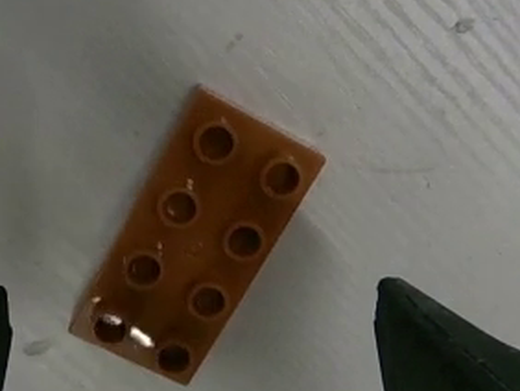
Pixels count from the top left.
Before I go further, how long is the brown brick at column 205, row 231 (m)? Answer in a sentence. -> The longest visible dimension of the brown brick at column 205, row 231 is 0.062 m.
How much jaw opening does the brown brick at column 205, row 231 require (m)? Answer in a sentence. -> The width across the brown brick at column 205, row 231 works out to 0.031 m.
